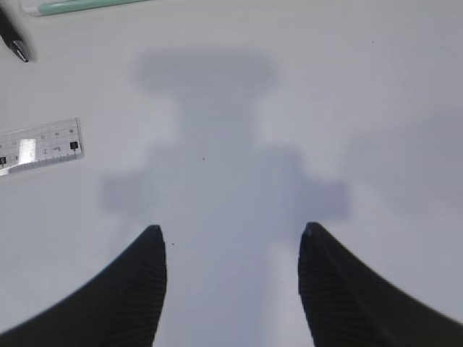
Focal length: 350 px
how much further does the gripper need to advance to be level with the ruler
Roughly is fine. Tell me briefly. The ruler: 0.14m.
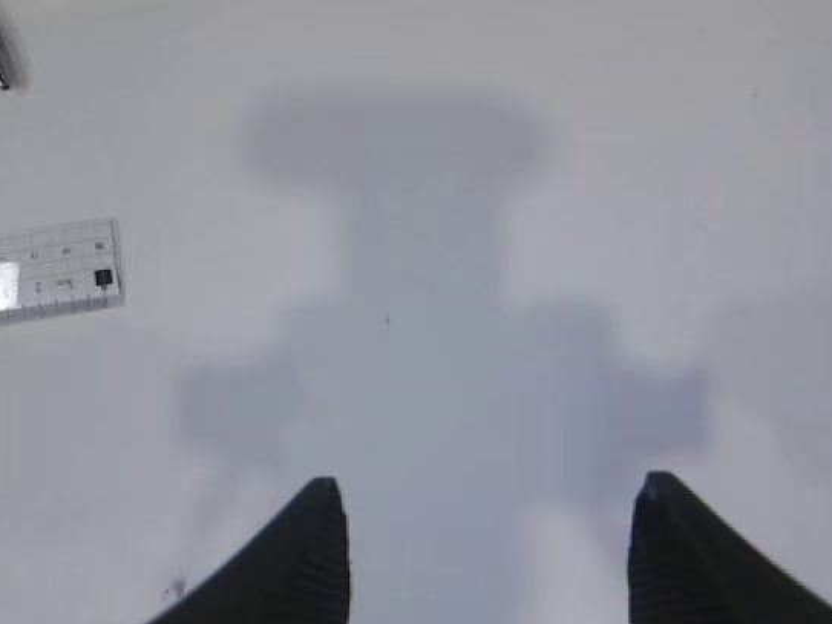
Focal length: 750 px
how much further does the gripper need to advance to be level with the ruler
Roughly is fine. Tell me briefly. The ruler: 0.14m.
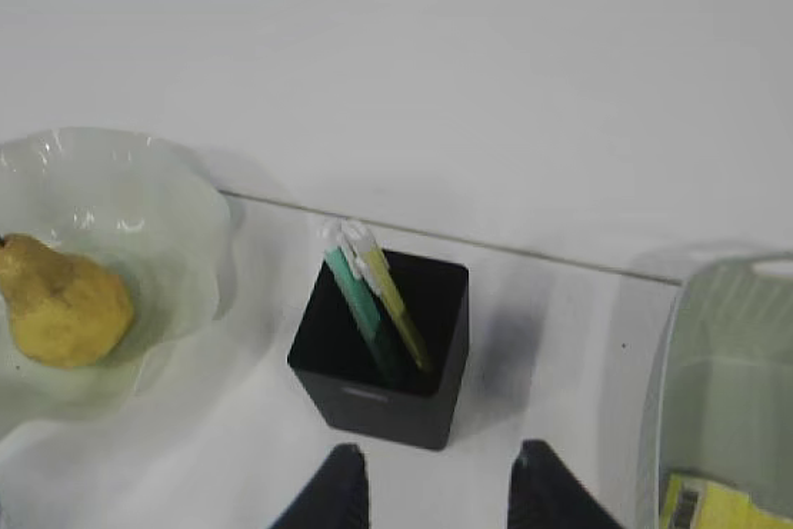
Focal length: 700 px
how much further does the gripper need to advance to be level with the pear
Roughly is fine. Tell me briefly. The pear: 0.28m.
